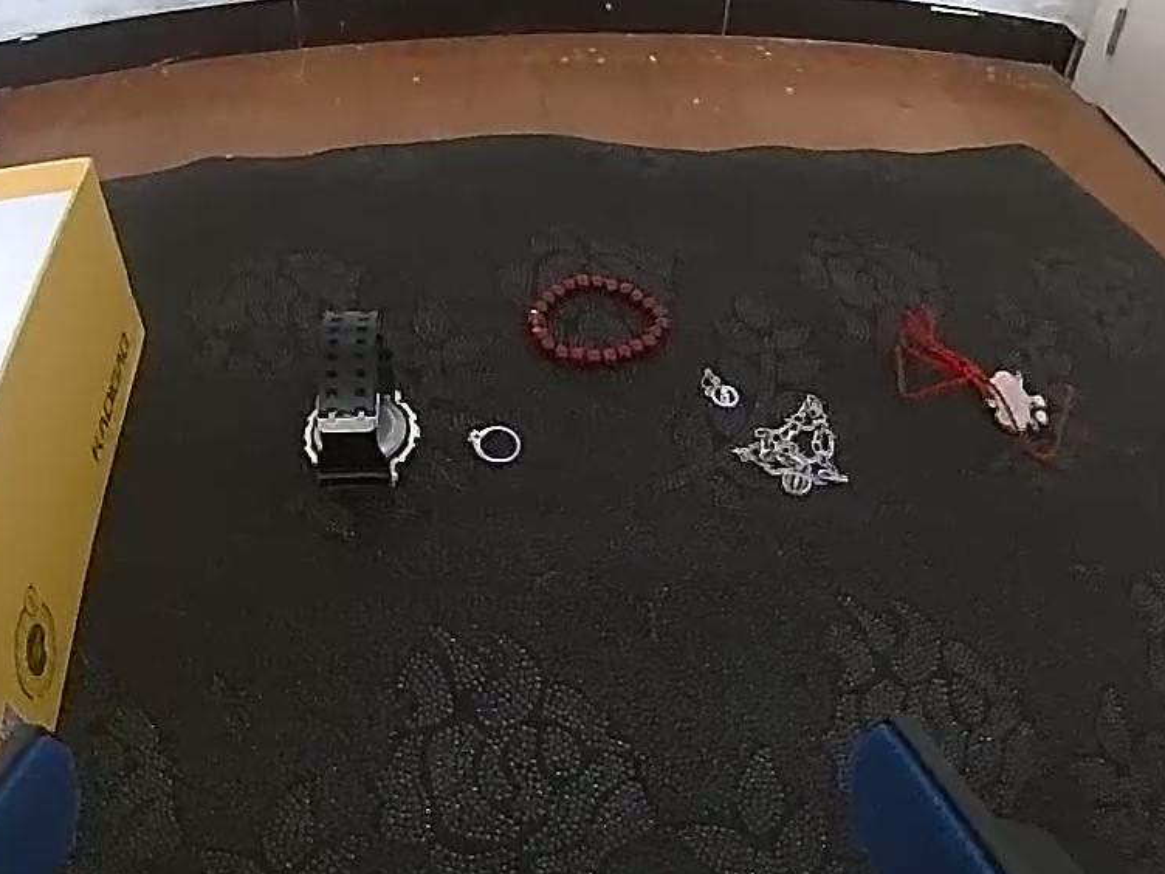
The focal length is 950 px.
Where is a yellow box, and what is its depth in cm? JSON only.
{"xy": [79, 447], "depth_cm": 36.7}
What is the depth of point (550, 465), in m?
0.406
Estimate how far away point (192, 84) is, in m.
1.549
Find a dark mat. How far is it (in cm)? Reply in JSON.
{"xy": [606, 849], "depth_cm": 29.9}
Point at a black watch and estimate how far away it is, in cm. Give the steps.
Pixel: (353, 416)
Endpoints: (361, 309), (361, 485)
Size in the image = 485 - 309 = 176 px
Physical size ≈ 7.2 cm
Distance = focal length · physical size / size in the image = 950 · 7.2 / 176 = 38.9 cm
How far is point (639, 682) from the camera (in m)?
0.340
